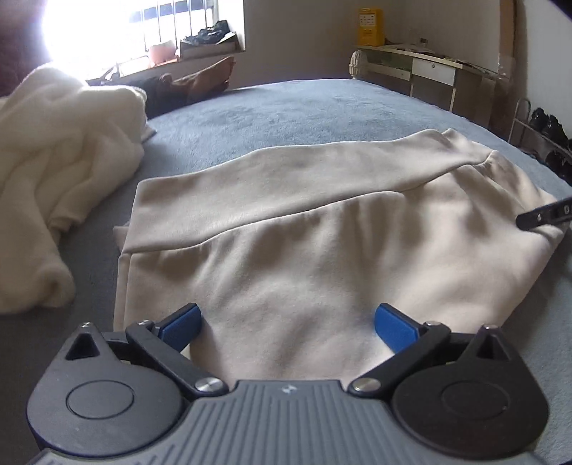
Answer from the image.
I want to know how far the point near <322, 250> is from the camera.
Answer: From the viewpoint of this photo, the point near <322, 250> is 0.170 m away.
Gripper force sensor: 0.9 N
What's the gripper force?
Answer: 0.9 N
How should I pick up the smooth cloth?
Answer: Pinch a raised fold gently and lift slowly so it doesn't slip or snag.
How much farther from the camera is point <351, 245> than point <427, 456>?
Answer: The extra depth of point <351, 245> over point <427, 456> is 0.141 m.
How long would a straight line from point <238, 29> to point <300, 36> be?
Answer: Measured in 3D, the distance from point <238, 29> to point <300, 36> is 0.388 m.
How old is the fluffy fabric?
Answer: The photo can't show how old it is.
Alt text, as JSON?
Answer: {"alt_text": "A beige cloth lies on a blue-grey surface in front of a black gripper, with a fluffy cream fabric to the left."}
